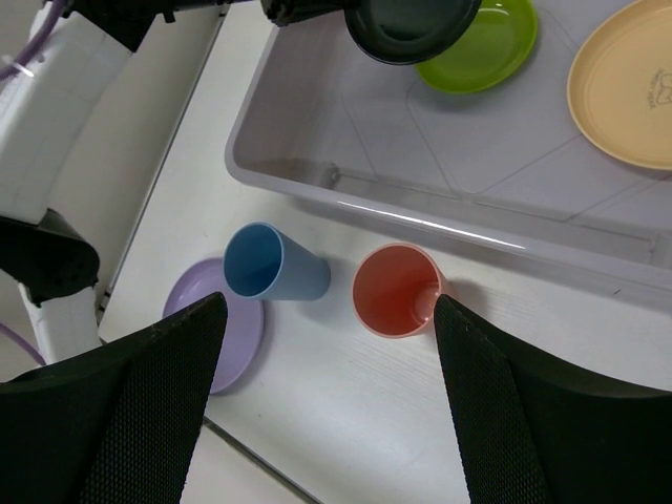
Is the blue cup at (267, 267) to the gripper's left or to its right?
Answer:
Left
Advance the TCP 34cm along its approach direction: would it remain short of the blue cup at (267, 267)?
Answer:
No
